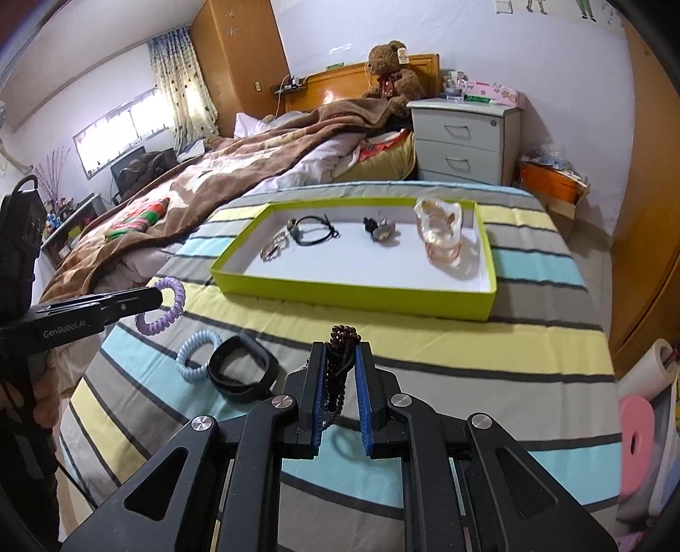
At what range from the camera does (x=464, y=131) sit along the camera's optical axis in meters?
0.76

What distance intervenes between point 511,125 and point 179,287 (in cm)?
113.8

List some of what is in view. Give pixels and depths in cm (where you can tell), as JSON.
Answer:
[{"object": "dark beaded bracelet", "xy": [342, 364]}, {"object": "light blue spiral hair tie", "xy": [196, 354]}, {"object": "black band", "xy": [244, 374]}, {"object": "striped cloth", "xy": [467, 352], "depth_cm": 17.3}]

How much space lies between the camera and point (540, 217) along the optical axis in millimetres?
270

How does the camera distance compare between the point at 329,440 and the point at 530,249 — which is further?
the point at 530,249

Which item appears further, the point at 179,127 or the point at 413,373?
the point at 179,127

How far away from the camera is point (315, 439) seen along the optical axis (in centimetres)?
6.5

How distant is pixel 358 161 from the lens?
88.4 centimetres

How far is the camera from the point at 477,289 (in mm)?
212

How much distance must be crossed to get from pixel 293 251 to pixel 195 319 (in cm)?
14.0

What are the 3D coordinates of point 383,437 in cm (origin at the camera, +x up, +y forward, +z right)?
(-4.3, 6.4, 1.3)

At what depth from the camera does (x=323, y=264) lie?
0.909 feet

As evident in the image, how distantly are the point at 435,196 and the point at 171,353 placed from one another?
0.39 metres

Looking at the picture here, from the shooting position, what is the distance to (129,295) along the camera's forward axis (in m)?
0.15

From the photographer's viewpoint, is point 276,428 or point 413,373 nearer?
point 276,428

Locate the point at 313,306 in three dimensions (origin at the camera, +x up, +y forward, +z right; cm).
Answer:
(-1.9, 23.9, -2.3)

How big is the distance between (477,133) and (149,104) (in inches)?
113.45

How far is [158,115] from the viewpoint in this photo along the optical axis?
1757 mm
